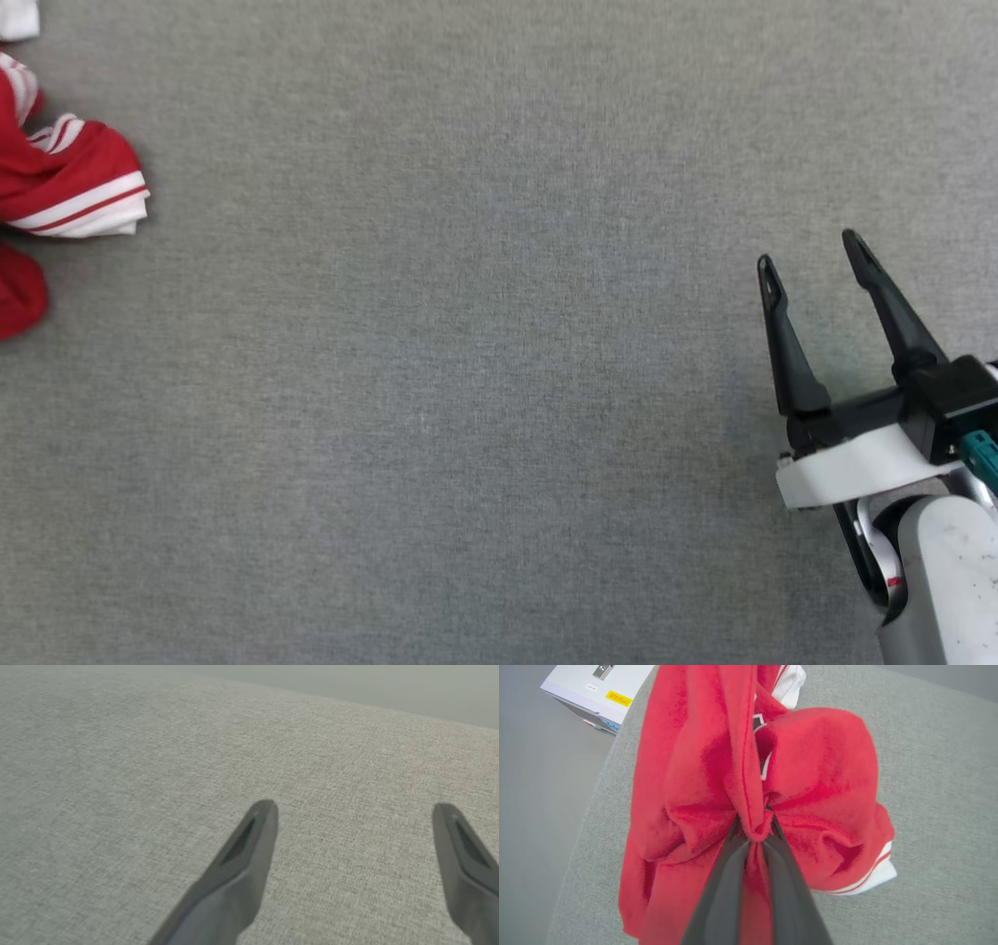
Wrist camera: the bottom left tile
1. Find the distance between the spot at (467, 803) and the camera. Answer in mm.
196 mm
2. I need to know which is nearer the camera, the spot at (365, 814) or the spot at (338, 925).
the spot at (338, 925)
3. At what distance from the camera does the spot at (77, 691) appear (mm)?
362 mm
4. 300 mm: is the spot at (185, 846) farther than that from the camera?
no
